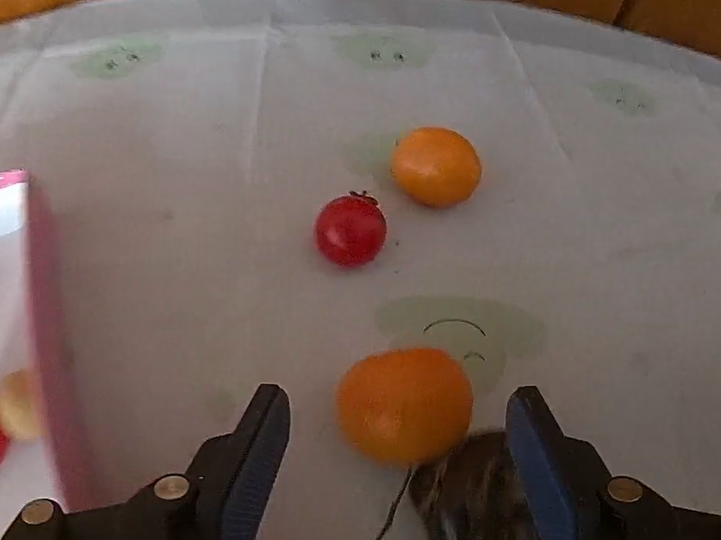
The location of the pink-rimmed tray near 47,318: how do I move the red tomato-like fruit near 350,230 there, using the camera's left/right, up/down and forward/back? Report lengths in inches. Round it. left: 4 inches, down: 1 inch, back: 2 inches
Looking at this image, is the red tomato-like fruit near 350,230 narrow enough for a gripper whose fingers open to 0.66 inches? no
